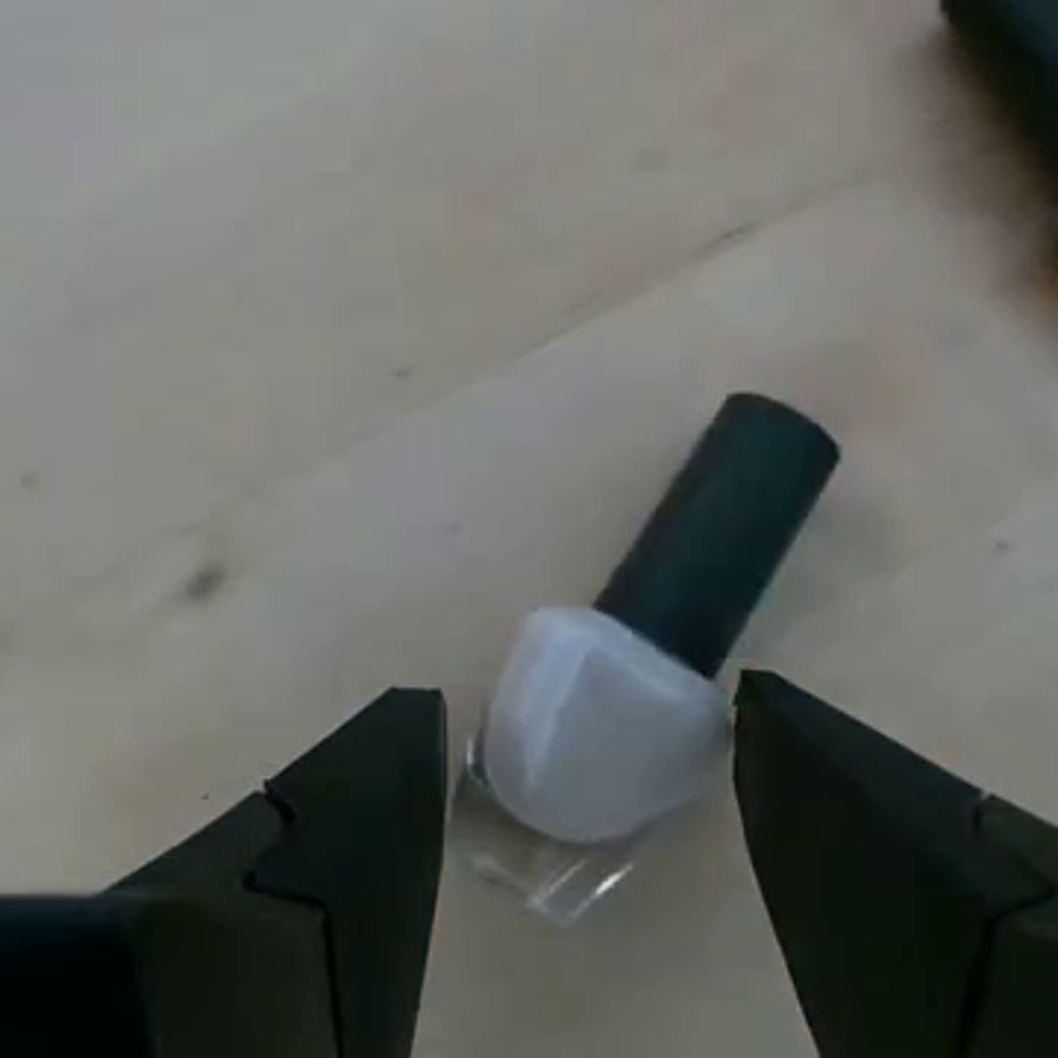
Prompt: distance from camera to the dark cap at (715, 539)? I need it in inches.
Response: About 4.2 in.

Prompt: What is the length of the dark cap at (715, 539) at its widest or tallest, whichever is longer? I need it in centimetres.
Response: About 3.2 cm.

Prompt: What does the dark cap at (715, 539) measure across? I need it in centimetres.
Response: About 1.5 cm.

